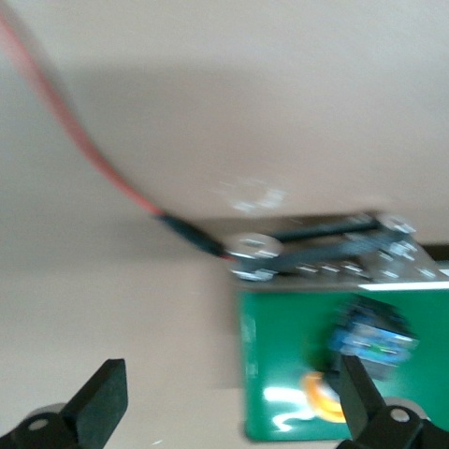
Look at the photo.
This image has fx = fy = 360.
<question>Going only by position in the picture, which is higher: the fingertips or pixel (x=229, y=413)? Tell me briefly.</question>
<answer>The fingertips are higher in the picture.</answer>
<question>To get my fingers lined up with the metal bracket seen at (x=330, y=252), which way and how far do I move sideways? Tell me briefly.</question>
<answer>From here, 2.2 in right.</answer>
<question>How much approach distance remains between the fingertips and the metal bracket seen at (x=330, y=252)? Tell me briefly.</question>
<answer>2.8 in.</answer>
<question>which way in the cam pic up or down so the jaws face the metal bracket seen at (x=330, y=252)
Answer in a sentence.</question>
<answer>I'd say up.</answer>
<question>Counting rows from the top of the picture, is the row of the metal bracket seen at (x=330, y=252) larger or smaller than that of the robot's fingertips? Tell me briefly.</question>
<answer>The row number is smaller for the metal bracket seen at (x=330, y=252).</answer>
